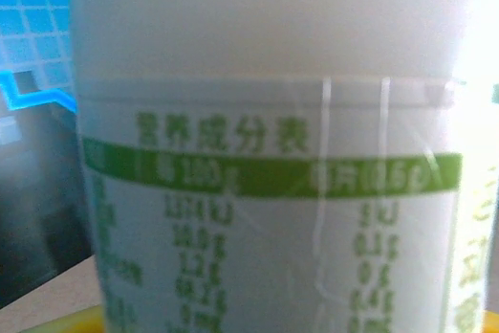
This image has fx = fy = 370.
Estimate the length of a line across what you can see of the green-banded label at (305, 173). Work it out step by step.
True size ≈ 4.7 cm
Edge pixels: (86, 164), (458, 180)
Size in pixels = √((458 − 86)² + (180 − 164)²) = 372 px
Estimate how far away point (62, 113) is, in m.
0.54
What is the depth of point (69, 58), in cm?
54.1
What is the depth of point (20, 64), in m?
0.49
